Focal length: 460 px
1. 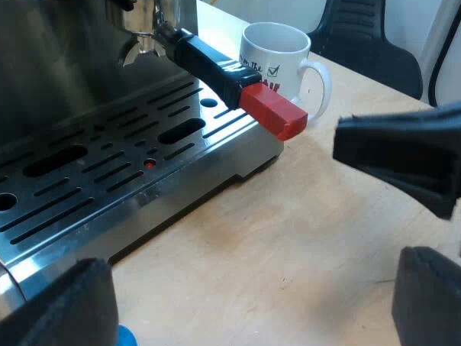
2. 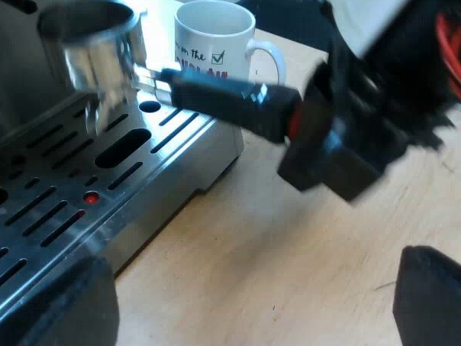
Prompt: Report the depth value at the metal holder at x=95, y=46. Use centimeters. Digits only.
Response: 27.1

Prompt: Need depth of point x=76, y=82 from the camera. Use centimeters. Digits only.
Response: 28.8

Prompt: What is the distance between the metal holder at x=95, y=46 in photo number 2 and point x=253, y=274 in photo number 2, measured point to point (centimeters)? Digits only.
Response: 19.8

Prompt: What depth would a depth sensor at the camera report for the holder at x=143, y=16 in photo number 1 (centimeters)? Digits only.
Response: 35.8

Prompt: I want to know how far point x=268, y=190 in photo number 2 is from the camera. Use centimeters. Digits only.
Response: 42.8

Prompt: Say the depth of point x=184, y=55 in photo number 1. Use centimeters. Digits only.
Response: 36.1

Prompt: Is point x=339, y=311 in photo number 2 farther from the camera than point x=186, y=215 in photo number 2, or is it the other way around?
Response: point x=186, y=215 in photo number 2

